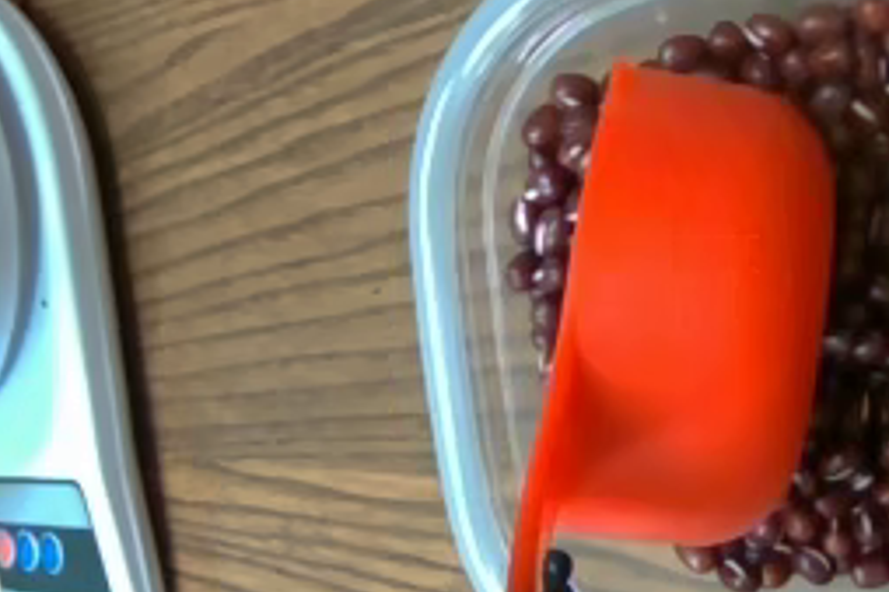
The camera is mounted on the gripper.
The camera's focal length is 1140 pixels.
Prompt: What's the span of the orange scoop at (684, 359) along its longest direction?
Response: Approximately 5.8cm.

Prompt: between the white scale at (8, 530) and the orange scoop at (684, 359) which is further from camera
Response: The white scale.

